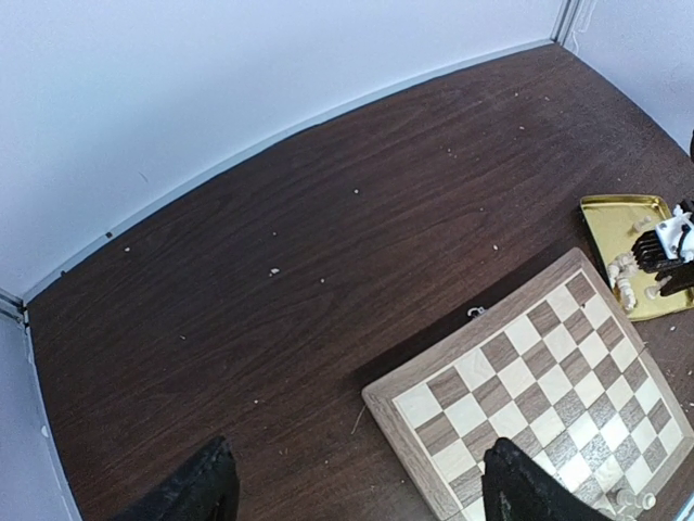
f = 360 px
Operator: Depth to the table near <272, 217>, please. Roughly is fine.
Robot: 43 centimeters.
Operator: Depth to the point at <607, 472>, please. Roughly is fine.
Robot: 27 centimeters.
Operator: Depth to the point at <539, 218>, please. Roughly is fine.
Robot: 42 centimeters.
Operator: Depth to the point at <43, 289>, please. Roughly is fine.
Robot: 40 centimeters.
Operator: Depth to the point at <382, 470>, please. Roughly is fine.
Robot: 31 centimeters.
